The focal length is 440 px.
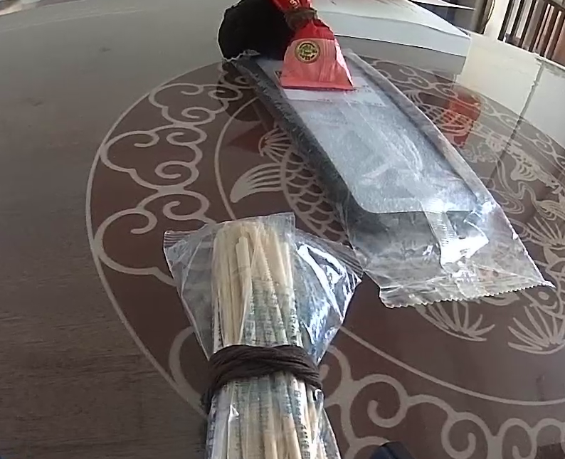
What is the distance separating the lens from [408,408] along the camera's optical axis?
0.129 m

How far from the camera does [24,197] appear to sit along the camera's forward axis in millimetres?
168

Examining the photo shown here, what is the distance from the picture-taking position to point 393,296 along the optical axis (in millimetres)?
161

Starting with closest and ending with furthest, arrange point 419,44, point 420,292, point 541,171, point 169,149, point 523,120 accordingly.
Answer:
point 420,292 → point 169,149 → point 541,171 → point 523,120 → point 419,44

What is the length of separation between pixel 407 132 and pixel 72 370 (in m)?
0.201

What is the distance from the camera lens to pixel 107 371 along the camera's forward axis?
119 mm

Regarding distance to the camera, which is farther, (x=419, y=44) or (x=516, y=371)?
(x=419, y=44)

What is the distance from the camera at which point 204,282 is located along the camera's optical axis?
127 mm

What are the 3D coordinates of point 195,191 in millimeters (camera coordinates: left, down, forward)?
(36, -16, 184)

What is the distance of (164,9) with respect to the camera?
1.253ft

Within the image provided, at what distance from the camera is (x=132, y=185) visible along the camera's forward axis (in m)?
0.181

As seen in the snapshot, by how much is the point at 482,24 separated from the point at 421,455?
2.708 m

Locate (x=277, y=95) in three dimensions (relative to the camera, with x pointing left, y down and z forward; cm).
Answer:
(0.0, -7.6, 24.1)

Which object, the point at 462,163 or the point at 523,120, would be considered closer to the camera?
the point at 462,163

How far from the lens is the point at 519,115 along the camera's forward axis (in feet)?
1.128

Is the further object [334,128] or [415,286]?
[334,128]

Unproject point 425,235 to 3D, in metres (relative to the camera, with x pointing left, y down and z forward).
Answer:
(-0.061, 0.001, 0.179)

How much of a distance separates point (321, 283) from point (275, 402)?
0.153ft

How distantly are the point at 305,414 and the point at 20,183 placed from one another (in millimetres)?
162

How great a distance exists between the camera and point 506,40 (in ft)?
6.964

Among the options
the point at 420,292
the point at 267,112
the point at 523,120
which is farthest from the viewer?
the point at 523,120

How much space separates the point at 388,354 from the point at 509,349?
0.188ft
